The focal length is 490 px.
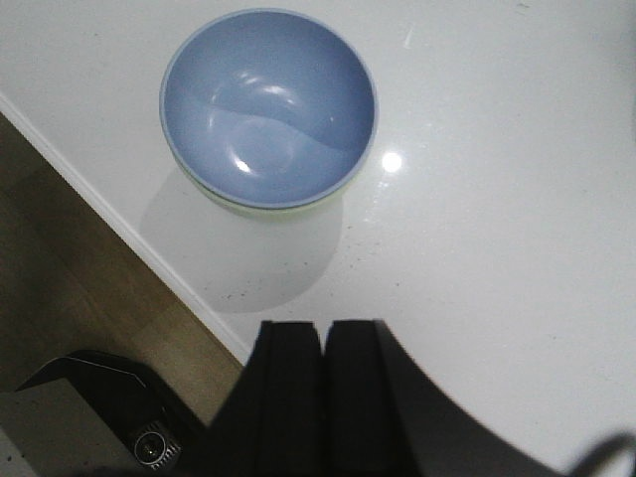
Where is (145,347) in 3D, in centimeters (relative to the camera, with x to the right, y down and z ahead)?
(-34.7, 24.7, 101.0)

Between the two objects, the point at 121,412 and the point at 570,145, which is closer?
the point at 570,145

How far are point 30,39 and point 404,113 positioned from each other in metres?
0.313

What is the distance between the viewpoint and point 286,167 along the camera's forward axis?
1.156ft

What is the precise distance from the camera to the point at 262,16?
319mm

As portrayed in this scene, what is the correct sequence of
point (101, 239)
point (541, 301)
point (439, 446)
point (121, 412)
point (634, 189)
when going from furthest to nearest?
point (101, 239) > point (121, 412) > point (634, 189) > point (541, 301) > point (439, 446)

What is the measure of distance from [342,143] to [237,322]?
142 millimetres

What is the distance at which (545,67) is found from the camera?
0.429m

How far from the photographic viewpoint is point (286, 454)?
74 mm

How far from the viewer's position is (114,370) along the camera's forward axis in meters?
0.932

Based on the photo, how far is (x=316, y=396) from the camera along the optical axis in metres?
0.088

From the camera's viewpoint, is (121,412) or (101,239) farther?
(101,239)

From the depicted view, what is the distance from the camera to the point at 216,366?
1002mm

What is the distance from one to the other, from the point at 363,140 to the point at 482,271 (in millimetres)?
128

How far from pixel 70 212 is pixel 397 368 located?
117.5 centimetres

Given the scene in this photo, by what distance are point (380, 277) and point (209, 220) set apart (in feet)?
0.422

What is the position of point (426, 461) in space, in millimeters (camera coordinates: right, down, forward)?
(16, 34, 71)

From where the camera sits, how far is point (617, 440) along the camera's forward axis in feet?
1.014

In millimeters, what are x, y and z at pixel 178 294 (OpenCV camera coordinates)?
(-92, 46, 331)

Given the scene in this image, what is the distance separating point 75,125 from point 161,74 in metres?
0.078

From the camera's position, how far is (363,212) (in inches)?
14.26

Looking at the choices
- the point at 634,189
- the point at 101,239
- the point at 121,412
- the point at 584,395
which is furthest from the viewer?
the point at 101,239

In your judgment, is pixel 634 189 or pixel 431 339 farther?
pixel 634 189
